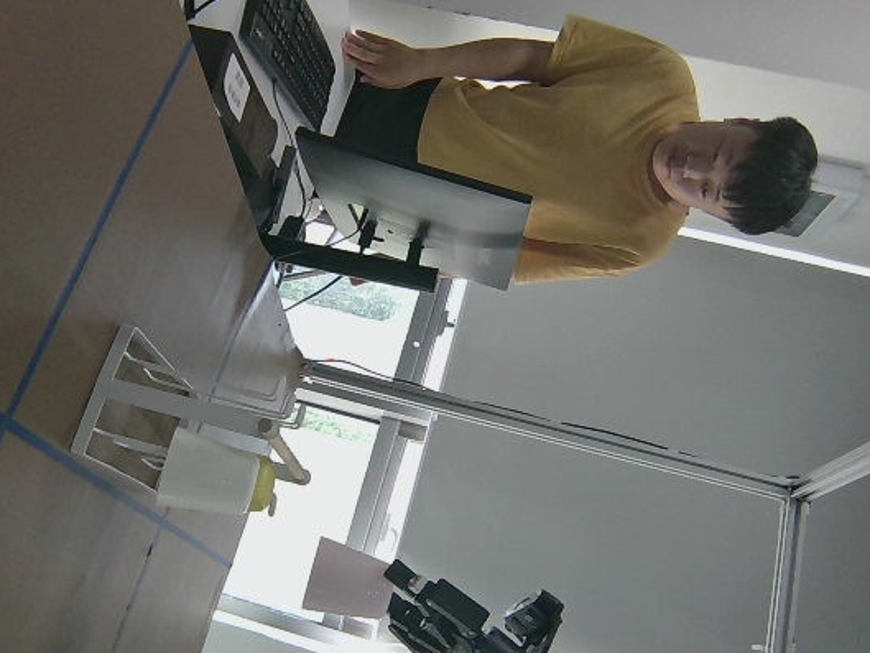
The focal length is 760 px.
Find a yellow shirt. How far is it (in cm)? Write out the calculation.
Position in the image: (571, 142)
Endpoints: (540, 86), (631, 268)
Size in pixels = √((631 - 540)² + (268 - 86)²) = 203 px
Real size ≈ 41.9 cm
Depth = focal length × real size / size in pixels = 760 × 41.9 / 203 = 156.9 cm
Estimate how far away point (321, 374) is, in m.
1.44
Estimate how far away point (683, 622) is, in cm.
240.6
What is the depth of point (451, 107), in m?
1.56
